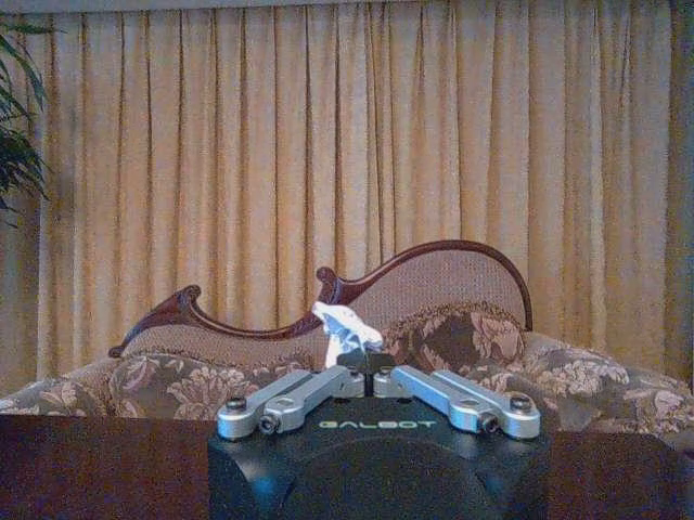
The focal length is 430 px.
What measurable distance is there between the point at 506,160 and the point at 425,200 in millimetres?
465

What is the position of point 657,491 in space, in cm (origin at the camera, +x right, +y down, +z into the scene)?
(29.2, 21.3, 39.0)

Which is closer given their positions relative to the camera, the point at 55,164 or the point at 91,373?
the point at 91,373

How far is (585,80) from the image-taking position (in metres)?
2.172

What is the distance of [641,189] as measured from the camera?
2.163 metres

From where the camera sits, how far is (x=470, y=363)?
1.356m

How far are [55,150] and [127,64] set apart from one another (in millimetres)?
618

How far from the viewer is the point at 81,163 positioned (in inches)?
91.19

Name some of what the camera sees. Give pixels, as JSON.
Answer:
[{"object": "white scrap", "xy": [346, 326]}]

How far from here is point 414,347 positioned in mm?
1410

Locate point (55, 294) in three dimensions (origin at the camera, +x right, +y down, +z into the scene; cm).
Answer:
(-158.7, 17.6, 232.4)

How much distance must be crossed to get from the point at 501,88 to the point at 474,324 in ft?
4.711

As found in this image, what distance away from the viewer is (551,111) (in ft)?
7.143

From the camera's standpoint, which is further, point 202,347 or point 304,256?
point 304,256

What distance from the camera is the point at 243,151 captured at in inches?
88.85

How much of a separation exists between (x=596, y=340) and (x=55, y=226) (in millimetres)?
2932

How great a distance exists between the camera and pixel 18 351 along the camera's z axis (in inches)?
91.76

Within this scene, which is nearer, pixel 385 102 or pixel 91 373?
pixel 91 373
